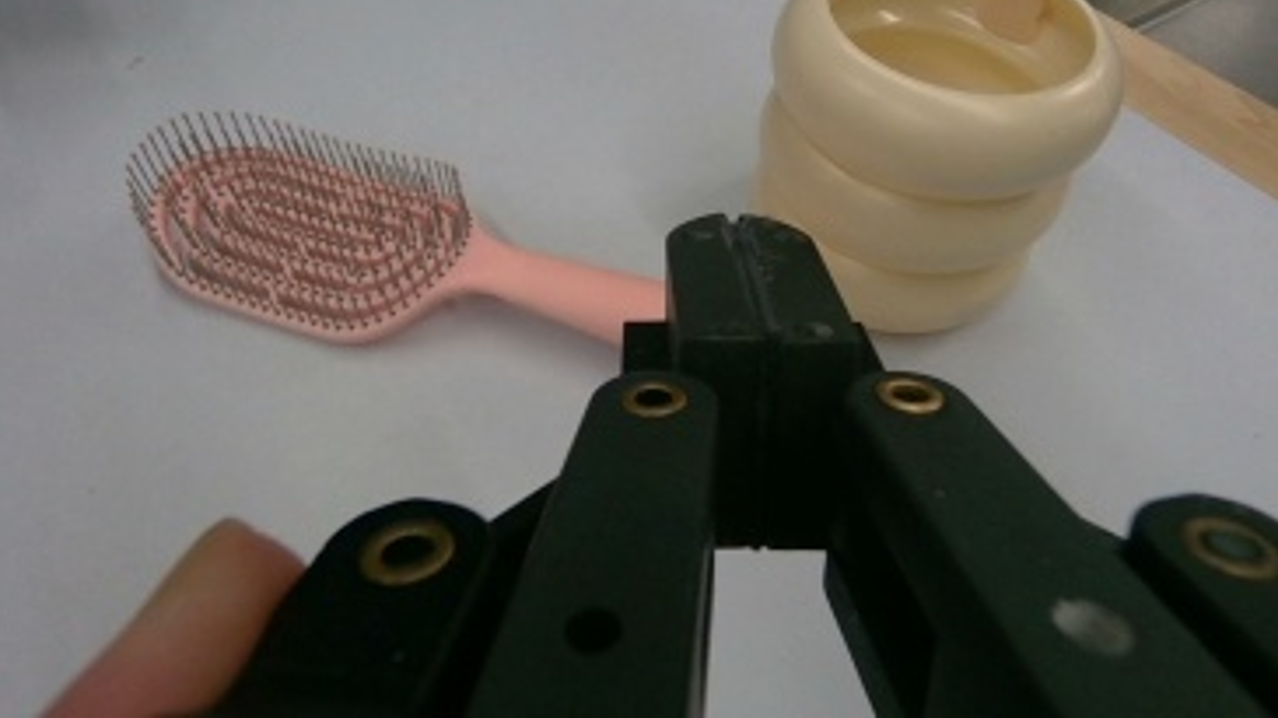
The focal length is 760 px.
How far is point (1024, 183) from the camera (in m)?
0.21
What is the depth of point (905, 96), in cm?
19.7
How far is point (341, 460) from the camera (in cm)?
23.1
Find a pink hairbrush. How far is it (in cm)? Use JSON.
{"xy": [313, 236], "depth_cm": 27.0}
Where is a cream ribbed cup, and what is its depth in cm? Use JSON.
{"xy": [933, 124], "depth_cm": 19.5}
